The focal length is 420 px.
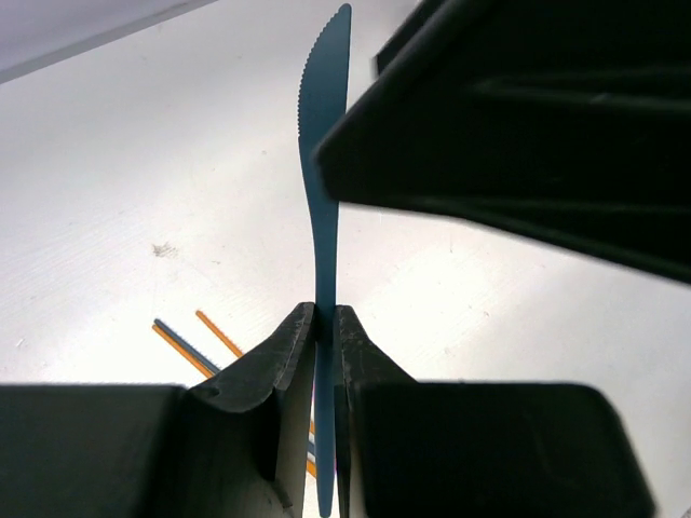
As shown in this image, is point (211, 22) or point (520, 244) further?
point (211, 22)

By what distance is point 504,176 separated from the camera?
6.7 centimetres

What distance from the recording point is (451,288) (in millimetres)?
395

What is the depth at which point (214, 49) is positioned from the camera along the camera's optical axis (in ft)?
1.555

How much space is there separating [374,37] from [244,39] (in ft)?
0.500

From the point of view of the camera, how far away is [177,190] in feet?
1.339

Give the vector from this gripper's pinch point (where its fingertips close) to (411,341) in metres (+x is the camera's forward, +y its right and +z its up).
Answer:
(0.225, 0.068, -0.050)

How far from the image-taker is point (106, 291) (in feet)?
1.206

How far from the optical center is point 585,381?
37.3cm

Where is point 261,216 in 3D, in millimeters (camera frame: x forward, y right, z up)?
(406, -76, 47)

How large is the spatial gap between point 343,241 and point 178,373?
0.611 ft

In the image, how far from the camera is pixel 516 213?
0.070 meters

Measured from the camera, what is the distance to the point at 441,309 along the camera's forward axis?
1.270 feet

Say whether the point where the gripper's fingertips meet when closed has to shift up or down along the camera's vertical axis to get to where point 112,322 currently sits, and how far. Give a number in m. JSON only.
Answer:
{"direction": "down", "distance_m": 0.032}

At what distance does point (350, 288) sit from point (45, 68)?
0.403 m

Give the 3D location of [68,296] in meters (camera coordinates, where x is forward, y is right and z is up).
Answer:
(0.364, -0.237, -0.027)

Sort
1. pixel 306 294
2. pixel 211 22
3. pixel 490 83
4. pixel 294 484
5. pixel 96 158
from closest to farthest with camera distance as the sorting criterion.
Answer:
pixel 490 83 → pixel 294 484 → pixel 306 294 → pixel 96 158 → pixel 211 22

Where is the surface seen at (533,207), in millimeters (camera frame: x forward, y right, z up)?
(69, 31, 9)

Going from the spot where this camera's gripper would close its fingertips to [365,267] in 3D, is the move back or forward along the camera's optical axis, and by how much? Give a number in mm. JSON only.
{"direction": "forward", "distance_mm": 246}

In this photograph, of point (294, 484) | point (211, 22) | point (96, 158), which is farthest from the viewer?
point (211, 22)

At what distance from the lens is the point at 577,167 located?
6.2cm

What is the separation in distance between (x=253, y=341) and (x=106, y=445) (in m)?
0.341

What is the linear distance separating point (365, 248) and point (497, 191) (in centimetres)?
33.3

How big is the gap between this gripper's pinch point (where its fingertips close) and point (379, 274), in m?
0.248

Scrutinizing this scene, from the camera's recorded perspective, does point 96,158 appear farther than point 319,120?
Yes

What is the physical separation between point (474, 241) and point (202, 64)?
0.352 meters

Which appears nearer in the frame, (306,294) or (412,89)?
(412,89)
